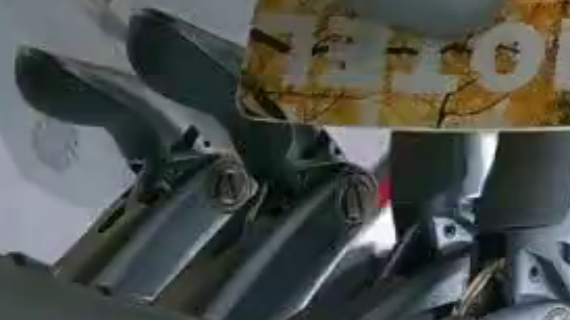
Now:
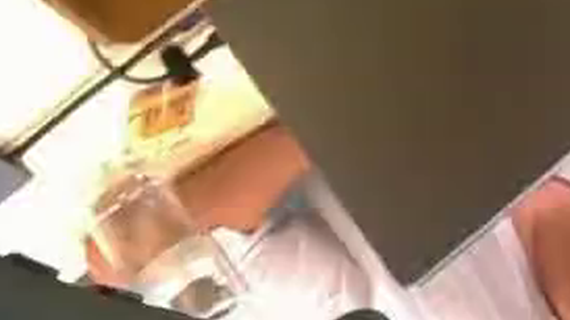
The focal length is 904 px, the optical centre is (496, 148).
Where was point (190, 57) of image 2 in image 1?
out of view
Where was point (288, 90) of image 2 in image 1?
out of view
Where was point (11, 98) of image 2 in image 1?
out of view
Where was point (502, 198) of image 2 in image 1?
out of view
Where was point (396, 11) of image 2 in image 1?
out of view
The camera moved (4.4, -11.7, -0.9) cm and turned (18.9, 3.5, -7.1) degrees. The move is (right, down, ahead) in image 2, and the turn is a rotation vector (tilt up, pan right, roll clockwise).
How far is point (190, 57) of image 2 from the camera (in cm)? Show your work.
Match in image 1: out of view, so can't triangulate
Estimated depth ≈ 56.6 cm
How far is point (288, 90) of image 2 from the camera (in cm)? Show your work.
Match in image 1: out of view, so can't triangulate
Estimated depth ≈ 42.7 cm
